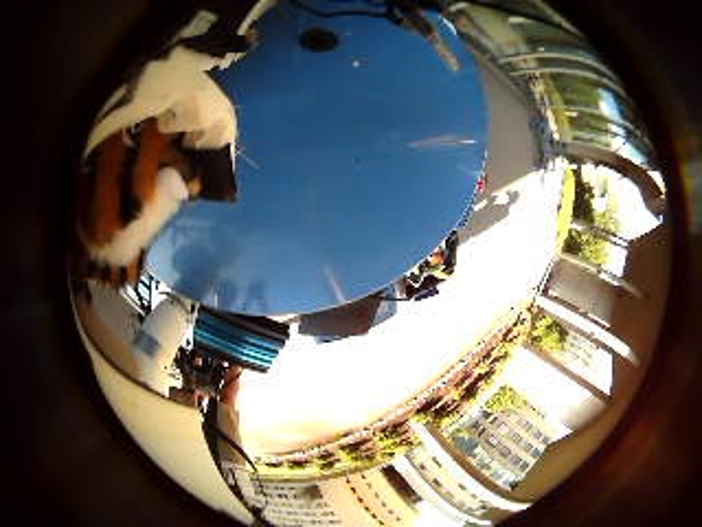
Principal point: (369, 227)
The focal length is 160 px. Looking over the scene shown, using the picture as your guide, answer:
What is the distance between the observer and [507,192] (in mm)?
2023

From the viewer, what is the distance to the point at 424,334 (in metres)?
2.07

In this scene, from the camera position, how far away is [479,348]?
3.40 m

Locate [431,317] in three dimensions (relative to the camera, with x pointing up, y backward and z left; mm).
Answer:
(-975, -1991, -838)

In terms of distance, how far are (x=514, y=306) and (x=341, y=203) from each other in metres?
6.15

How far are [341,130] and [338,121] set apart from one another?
0.053 ft

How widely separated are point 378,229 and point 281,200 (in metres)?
0.18

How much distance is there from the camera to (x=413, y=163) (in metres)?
0.32

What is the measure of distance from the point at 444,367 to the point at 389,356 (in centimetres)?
227.1

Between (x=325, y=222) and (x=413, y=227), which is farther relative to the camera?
(x=413, y=227)

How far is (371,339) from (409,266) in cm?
157.6

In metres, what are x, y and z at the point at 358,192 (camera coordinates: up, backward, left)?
(0.089, -0.288, 0.015)

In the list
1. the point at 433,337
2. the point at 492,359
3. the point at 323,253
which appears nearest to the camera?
the point at 323,253

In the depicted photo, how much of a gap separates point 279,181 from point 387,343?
2039mm

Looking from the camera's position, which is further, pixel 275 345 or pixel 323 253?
pixel 275 345

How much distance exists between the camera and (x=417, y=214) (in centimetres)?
35.8

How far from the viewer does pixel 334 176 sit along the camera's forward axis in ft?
0.86

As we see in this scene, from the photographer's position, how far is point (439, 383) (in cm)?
306.6

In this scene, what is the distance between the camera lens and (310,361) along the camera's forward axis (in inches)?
54.32

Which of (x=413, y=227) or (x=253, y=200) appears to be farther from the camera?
(x=413, y=227)

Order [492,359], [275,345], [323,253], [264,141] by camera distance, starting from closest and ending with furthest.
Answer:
[264,141] → [323,253] → [275,345] → [492,359]

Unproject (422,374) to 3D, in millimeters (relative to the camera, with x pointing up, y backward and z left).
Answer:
(-2519, -2564, -1058)

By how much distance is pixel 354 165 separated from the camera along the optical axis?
270 millimetres
